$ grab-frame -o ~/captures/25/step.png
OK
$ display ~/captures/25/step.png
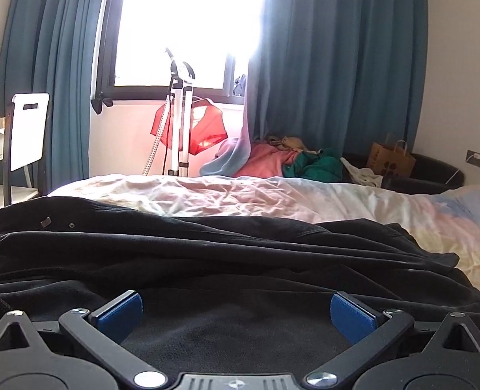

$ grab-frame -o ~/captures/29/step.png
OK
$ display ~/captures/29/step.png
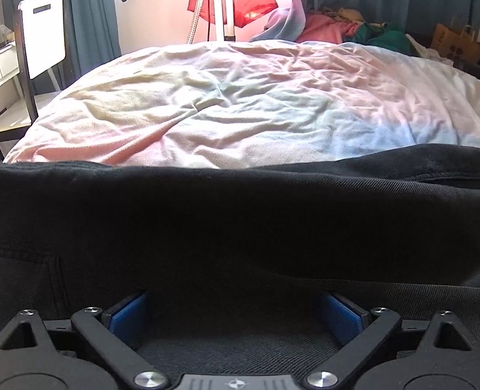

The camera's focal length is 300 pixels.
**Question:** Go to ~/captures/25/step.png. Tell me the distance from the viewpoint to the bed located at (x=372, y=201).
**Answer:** Its depth is about 0.9 m.

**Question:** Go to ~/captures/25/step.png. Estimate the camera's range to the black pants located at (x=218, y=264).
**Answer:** Its depth is about 0.4 m.

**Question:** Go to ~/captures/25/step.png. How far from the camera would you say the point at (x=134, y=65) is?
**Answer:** Its depth is about 1.8 m.

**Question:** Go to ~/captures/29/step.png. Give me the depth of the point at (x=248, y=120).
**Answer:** Estimated at 0.4 m.

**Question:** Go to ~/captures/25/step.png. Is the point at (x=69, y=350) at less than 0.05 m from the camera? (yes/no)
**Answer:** No

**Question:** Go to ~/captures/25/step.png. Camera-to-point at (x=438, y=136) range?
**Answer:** 1.8 m from the camera.

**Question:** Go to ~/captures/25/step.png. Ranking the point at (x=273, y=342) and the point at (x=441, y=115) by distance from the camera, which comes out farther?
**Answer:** The point at (x=441, y=115) is further away.

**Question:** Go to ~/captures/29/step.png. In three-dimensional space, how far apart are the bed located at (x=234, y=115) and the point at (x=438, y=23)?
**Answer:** Approximately 1.8 m.

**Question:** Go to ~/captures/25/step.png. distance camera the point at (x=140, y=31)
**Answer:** I'd estimate 1.8 m.

